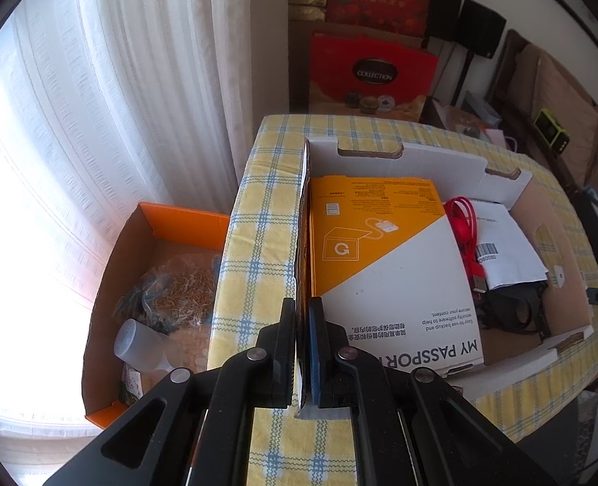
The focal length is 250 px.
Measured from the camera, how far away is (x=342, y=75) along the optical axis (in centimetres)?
50.1

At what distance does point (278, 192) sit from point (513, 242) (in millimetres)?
232

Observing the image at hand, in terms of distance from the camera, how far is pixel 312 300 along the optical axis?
0.372 feet

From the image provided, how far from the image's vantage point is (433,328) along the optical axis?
0.386ft

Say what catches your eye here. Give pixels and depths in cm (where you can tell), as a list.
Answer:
- red cable (465,230)
- white cardboard box (395,162): 18.1 cm
- orange-rimmed carton (152,289): 28.2 cm
- plastic bottle (142,345): 22.7 cm
- barcode (487,250): 16.3 cm

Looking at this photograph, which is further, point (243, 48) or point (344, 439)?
point (243, 48)

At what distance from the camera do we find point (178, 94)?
248 millimetres

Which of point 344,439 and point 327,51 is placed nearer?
point 344,439

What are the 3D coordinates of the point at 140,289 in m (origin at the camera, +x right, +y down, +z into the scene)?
(-0.225, 0.065, 0.295)

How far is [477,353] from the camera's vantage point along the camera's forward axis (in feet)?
0.347

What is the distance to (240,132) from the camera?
327 millimetres

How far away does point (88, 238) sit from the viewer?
249mm

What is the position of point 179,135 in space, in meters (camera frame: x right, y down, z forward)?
(-0.172, -0.153, 0.300)

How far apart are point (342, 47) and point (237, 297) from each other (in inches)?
22.62

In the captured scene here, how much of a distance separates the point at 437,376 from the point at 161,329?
32.1cm

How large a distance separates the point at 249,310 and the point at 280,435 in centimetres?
9.3

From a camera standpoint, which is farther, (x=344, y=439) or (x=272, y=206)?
(x=272, y=206)

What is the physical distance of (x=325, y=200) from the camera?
0.167 m
